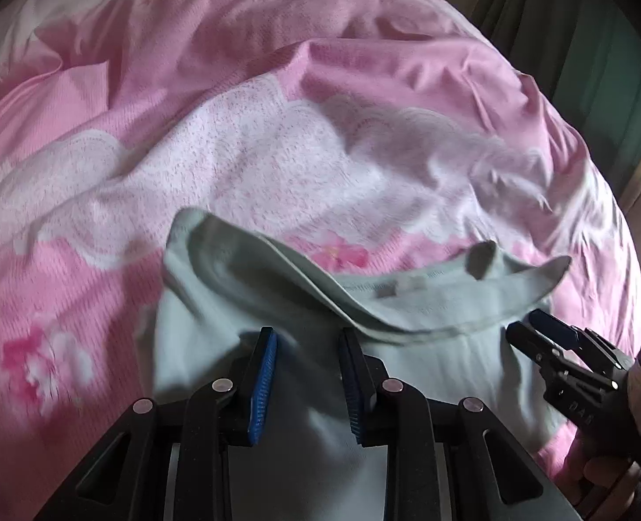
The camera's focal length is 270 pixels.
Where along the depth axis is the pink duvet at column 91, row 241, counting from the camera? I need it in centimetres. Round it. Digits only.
11
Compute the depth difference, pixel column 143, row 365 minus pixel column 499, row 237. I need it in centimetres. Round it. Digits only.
-12
